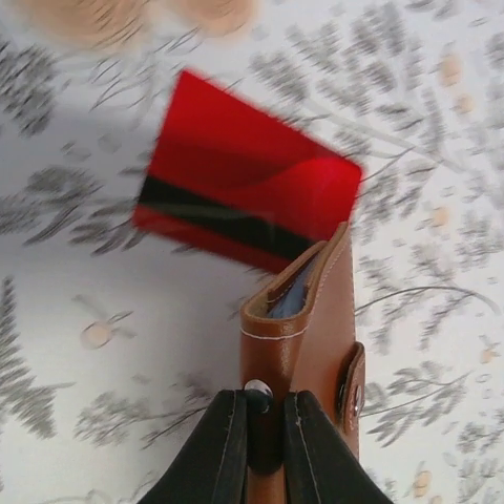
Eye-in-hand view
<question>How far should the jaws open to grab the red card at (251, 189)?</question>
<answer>roughly 5.2 centimetres</answer>
